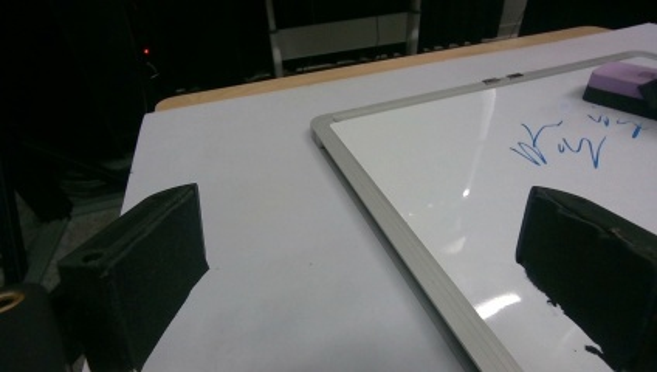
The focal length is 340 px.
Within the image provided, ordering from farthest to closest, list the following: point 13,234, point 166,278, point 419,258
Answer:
point 13,234 > point 419,258 > point 166,278

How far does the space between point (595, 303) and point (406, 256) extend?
0.124m

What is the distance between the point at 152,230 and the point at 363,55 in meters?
1.942

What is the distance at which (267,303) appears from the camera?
18.8 cm

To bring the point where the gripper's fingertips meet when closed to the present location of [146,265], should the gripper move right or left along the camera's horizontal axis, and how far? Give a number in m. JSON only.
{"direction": "left", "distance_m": 0.045}

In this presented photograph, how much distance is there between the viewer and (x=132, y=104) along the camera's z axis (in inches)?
45.17

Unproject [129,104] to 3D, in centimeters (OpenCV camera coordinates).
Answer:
(-68.1, -27.9, 114.1)

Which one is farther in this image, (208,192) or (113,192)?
(113,192)

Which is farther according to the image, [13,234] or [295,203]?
[13,234]

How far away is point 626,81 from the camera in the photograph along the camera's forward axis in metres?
0.305

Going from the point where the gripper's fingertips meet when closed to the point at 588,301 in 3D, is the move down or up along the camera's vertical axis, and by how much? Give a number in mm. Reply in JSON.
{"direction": "down", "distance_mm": 18}

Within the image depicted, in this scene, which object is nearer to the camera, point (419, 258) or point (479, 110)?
point (419, 258)

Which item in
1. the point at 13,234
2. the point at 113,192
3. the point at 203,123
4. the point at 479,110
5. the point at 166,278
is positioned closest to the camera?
the point at 166,278

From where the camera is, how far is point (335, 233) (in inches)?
8.96

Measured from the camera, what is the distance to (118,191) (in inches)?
51.56

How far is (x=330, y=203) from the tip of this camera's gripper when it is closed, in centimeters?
13.8

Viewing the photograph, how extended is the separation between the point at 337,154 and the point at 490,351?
17.9cm

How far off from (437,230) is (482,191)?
0.053 m

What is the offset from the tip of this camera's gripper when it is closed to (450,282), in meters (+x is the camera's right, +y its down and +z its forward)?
(0.055, 0.044, 0.064)

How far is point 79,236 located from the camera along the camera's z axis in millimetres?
1142

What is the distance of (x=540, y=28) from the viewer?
3.764 feet

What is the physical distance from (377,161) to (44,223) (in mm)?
1405

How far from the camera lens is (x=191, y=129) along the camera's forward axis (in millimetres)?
359

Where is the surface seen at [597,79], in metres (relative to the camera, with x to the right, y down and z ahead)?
(0.258, -0.102, 0.320)

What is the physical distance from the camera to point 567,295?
0.079 m

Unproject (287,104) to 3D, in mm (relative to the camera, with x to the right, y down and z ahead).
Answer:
(-48, -96, 393)

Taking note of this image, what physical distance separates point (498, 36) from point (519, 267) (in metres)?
2.886
